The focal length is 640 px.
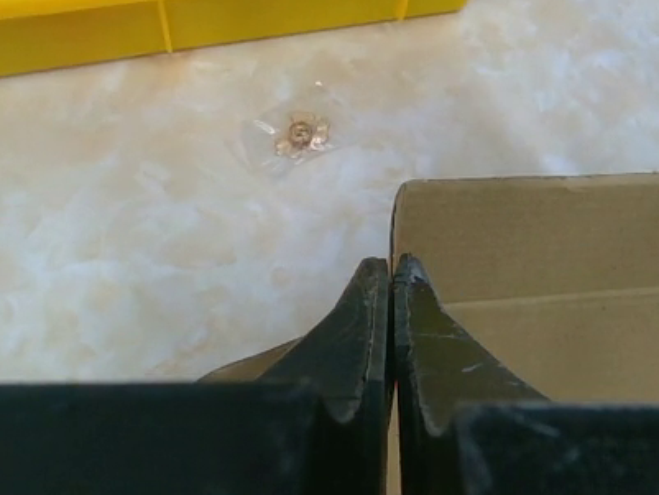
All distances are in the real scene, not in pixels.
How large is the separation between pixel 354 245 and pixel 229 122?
8.9 cm

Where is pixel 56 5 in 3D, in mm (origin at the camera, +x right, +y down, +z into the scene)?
(-113, -101, 269)

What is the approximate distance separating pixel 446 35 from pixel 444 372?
0.31 metres

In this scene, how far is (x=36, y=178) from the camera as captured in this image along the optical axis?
0.30 meters

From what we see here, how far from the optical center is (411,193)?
153mm

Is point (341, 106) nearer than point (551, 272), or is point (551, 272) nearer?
point (551, 272)

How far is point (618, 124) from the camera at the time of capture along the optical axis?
34.2 centimetres

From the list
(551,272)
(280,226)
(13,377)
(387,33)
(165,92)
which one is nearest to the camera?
(551,272)

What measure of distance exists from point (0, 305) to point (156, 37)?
14.1cm

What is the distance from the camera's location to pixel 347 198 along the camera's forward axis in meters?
0.31

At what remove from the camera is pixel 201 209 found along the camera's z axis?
29.9cm

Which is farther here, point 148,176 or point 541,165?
point 541,165

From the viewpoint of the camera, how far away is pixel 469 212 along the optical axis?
0.515 feet

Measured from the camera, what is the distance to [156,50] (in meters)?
0.33

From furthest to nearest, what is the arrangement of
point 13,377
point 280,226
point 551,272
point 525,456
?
point 280,226 → point 13,377 → point 551,272 → point 525,456

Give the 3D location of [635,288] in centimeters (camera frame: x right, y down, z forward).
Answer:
(9.0, 1.2, 18.3)

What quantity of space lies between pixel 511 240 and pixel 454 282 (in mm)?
19

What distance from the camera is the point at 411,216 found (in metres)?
0.15

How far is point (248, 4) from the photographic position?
307 millimetres

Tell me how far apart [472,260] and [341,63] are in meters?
0.20

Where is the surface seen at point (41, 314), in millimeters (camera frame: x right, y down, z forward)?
(-116, 27, 274)

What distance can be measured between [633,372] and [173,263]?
0.621 ft

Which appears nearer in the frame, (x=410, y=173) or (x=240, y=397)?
(x=240, y=397)
